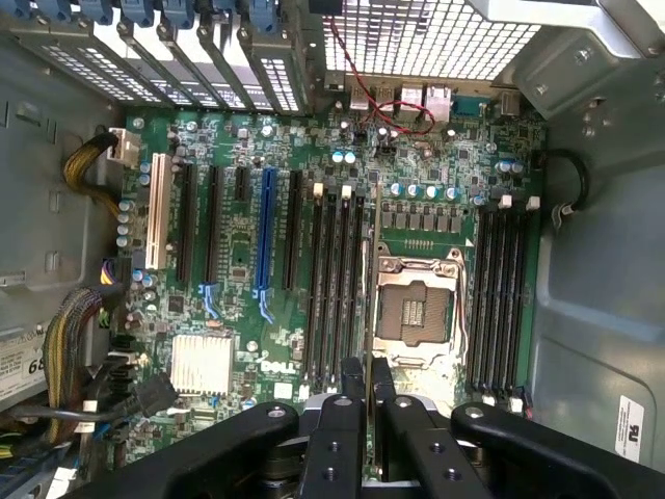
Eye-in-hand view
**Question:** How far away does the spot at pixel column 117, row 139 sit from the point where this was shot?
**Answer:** Approximately 27.3 centimetres.

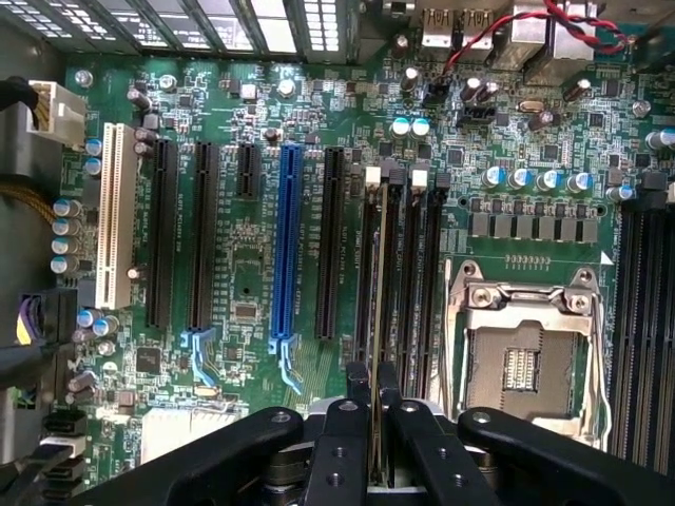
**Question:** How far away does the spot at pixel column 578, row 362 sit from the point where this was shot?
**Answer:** Approximately 19.9 centimetres.

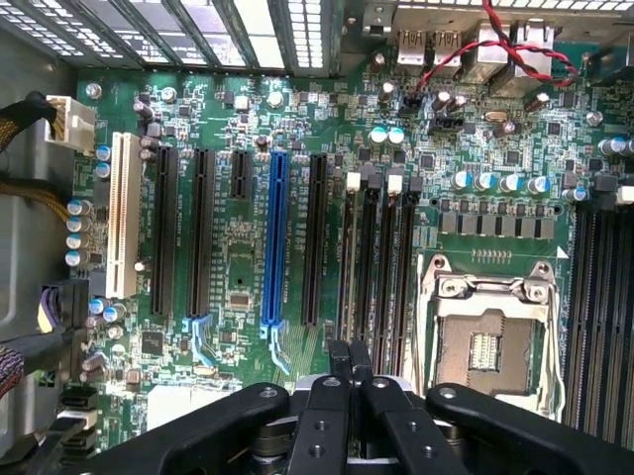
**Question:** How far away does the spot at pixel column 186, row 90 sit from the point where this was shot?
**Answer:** Approximately 21.1 centimetres.

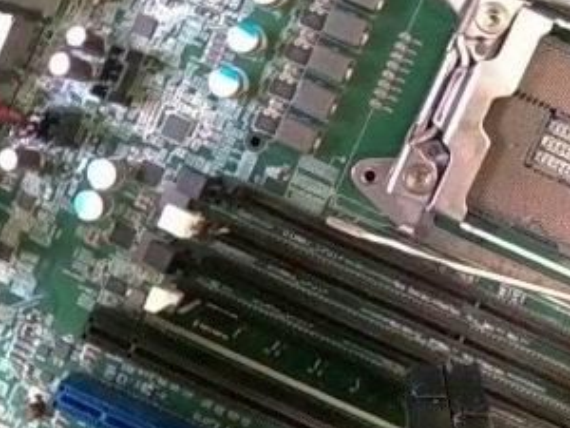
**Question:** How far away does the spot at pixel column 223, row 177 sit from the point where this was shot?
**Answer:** Approximately 20.8 centimetres.

